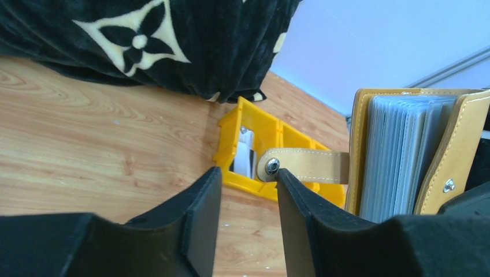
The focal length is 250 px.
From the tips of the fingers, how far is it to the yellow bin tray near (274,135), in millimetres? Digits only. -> 422
